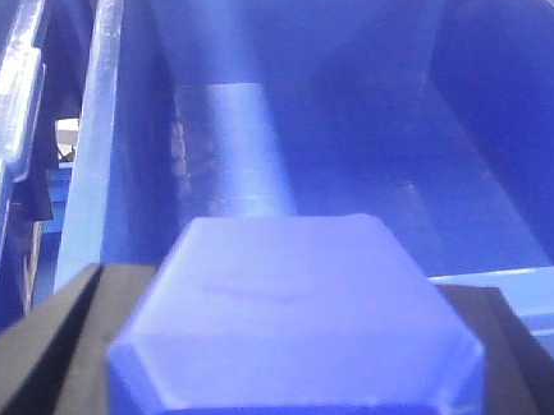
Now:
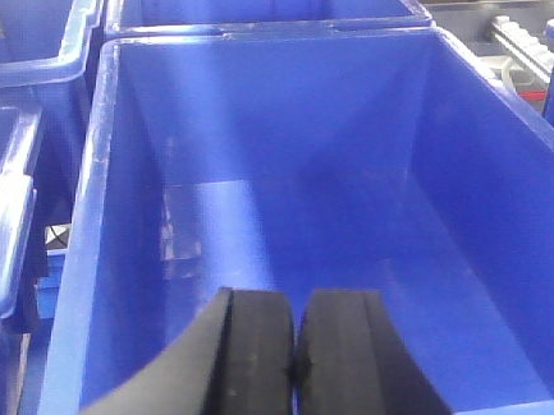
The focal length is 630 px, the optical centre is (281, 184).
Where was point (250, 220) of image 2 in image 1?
[263, 121]
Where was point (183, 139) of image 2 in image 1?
[194, 36]
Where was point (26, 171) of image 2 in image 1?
[35, 44]
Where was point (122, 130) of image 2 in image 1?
[132, 14]
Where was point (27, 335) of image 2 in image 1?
[39, 222]
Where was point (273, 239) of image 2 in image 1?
[286, 139]
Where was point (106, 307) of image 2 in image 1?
[123, 177]
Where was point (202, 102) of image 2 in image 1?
out of view
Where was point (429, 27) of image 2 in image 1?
out of view
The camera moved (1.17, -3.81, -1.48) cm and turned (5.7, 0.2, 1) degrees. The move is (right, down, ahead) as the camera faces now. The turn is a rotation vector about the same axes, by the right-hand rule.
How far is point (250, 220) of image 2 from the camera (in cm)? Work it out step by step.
Match in image 1: (263, 121)
Lens distortion: small
Without the rotation = (263, 121) rotated by (-5.7, -0.2, -1) degrees = (260, 184)
Parallax in y = 184 - 220 = -36 px
Pixels from centre = 184 - 184 = 0 px
Depth = (focal length * move down - pixels from centre * move ahead) / parallax = (630 * (-3.81) - 0 * (-1.48)) / (-36) = (-2400.3 - 0) / (-36) = -2400.3 / (-36) = 66.7 cm
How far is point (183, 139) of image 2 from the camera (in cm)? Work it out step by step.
Match in image 1: (194, 36)
Lens distortion: small
Without the rotation = (194, 36) rotated by (-5.7, -0.2, -1) degrees = (191, 102)
Parallax in y = 102 - 139 = -37 px
Pixels from centre = 102 - 184 = -82 px
Depth = (focal length * move down - pixels from centre * move ahead) / parallax = (630 * (-3.81) - (-82) * (-1.48)) / (-37) = (-2400.3 - 121.36) / (-37) = -2521.66 / (-37) = 68.2 cm
